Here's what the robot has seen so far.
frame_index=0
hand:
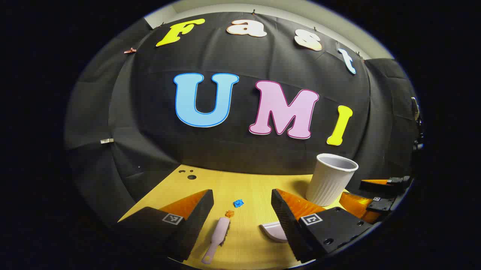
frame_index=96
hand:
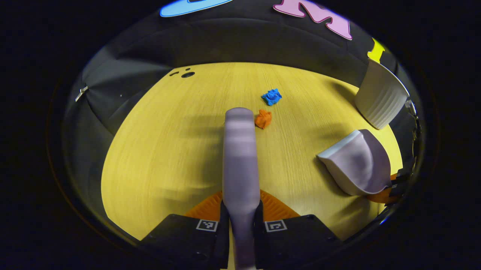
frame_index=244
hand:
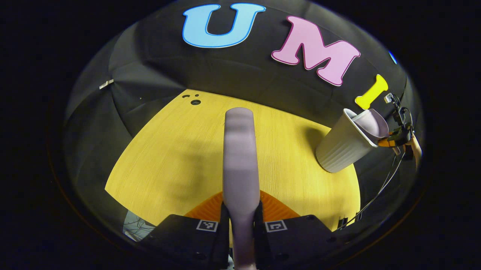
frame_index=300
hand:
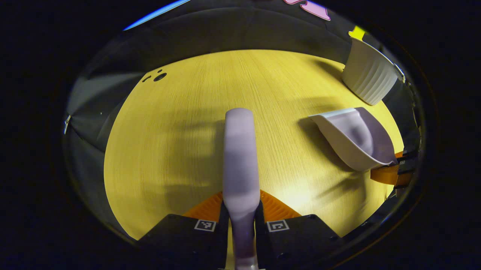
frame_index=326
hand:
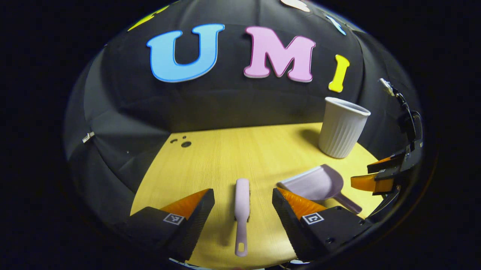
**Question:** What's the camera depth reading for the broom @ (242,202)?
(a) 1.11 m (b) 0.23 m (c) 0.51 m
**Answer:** (b)

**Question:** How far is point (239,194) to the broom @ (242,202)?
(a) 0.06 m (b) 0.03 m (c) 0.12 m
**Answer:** (b)

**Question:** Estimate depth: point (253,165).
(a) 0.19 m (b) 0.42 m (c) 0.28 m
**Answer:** (b)

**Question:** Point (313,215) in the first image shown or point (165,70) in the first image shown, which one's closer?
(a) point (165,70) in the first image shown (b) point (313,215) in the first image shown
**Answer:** (b)

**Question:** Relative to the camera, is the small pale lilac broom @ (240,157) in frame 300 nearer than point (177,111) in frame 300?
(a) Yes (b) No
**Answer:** (a)

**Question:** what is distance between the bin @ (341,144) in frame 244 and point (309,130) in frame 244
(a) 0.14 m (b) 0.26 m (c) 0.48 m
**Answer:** (b)

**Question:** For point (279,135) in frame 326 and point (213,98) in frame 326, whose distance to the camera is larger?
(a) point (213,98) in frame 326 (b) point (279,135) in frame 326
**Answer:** (b)

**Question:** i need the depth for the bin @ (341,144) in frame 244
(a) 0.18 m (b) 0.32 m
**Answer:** (b)

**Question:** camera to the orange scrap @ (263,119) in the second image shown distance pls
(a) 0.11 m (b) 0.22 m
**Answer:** (b)

